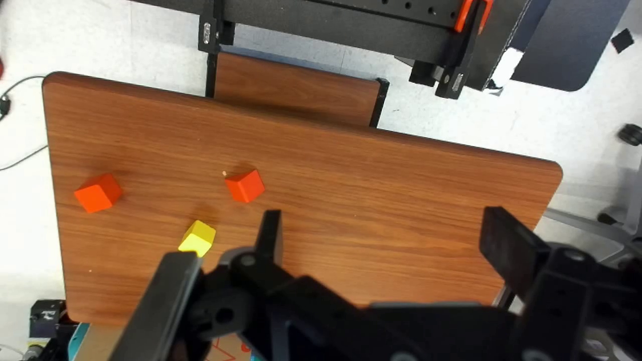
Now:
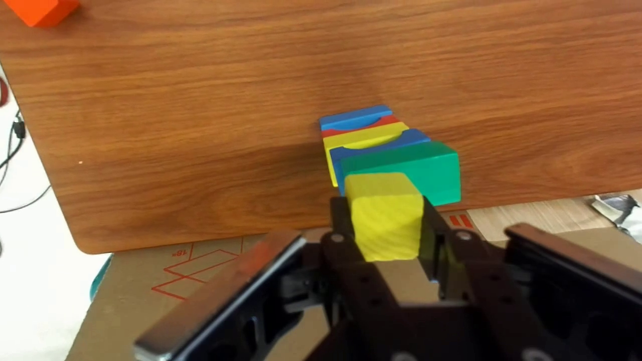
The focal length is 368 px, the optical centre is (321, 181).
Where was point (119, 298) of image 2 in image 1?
out of view
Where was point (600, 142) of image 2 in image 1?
hidden
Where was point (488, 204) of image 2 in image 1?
hidden
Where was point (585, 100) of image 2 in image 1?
hidden
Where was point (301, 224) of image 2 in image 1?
hidden
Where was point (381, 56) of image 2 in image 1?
[307, 259]
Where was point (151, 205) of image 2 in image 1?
[130, 303]
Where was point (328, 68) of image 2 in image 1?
hidden
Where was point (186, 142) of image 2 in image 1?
hidden
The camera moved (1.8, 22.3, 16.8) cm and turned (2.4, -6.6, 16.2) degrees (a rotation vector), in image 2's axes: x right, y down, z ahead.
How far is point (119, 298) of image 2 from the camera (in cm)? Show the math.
In image 1: out of view, so can't triangulate
Depth by eye: about 33.4 cm
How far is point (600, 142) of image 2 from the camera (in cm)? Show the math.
In image 1: hidden, so can't triangulate
Depth by eye: about 35.9 cm
